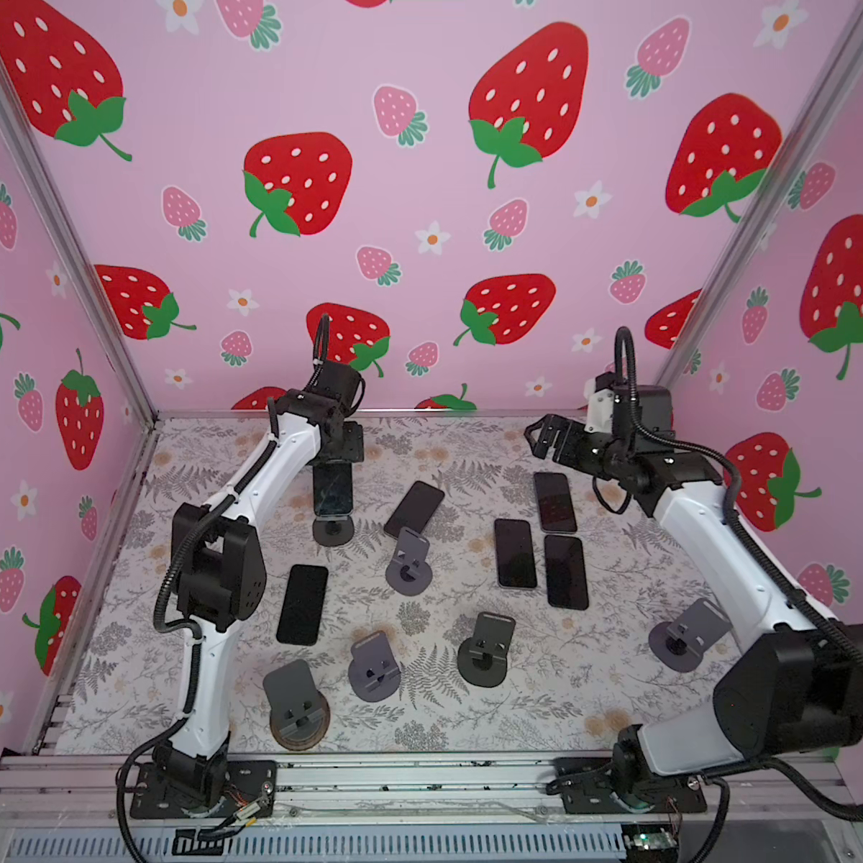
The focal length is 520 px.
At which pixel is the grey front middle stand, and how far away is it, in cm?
(375, 674), 80.5 cm
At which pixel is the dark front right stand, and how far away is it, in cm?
(483, 658), 82.5 cm
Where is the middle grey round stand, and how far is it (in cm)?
(410, 572), 92.0 cm
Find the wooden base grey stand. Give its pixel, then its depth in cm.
(296, 699), 75.2 cm
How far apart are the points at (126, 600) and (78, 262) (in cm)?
61.1
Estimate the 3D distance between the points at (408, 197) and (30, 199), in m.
0.618
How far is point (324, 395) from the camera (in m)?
0.767
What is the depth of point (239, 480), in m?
0.603
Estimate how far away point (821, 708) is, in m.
0.470
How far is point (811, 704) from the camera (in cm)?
44.8
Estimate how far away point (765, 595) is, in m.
0.462
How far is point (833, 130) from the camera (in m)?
0.786
